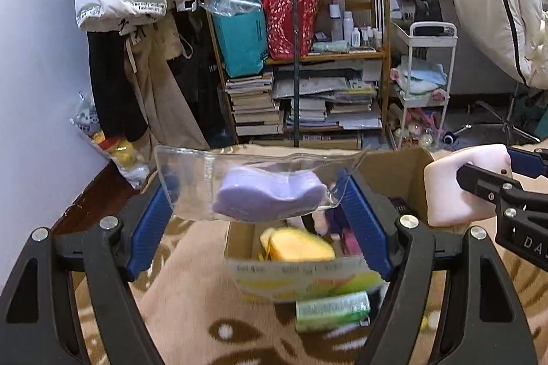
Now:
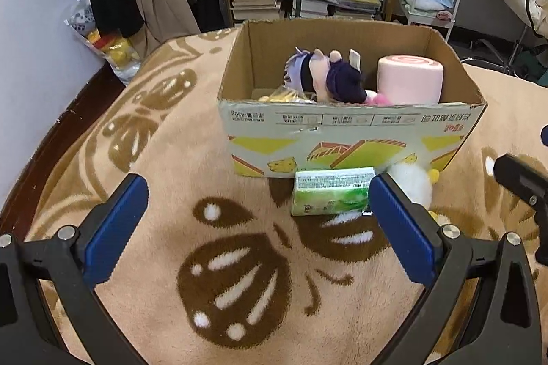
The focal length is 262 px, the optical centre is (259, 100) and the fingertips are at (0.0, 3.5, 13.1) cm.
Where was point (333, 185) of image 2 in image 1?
[330, 311]
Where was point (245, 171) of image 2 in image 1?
[253, 299]
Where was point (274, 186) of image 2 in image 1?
[279, 310]
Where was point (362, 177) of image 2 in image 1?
[355, 302]
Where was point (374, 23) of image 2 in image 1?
[366, 153]
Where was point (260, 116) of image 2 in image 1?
[262, 269]
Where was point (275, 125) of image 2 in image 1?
[275, 273]
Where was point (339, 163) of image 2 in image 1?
[335, 290]
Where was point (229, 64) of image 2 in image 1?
[232, 224]
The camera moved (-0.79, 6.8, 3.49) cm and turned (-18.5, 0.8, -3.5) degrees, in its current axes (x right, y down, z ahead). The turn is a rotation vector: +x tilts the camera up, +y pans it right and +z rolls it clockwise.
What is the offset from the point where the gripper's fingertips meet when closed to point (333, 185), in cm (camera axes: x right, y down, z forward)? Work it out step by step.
In image 1: (330, 311)
Lens distortion: too large to triangulate
Depth by eye ≈ 21.0 cm
Right of the camera ≈ 6.4 cm
Down from the camera ≈ 7.3 cm
From the fingertips = (right, down, depth) - fingertips = (6.4, 7.3, 21.0) - (0.0, 3.5, 13.1) = (6.4, 3.8, 7.9) cm
Would closing now pinch that exact spot? no
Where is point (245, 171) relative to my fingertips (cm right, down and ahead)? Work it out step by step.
In image 1: (253, 299)
Lens distortion: too large to triangulate
Depth by eye ≈ 26.3 cm
Right of the camera ≈ -1.4 cm
Down from the camera ≈ 7.3 cm
From the fingertips = (right, down, depth) - fingertips = (-1.4, 7.3, 26.3) - (0.0, 3.5, 13.1) = (-1.4, 3.8, 13.2) cm
Would closing now pinch that exact spot? no
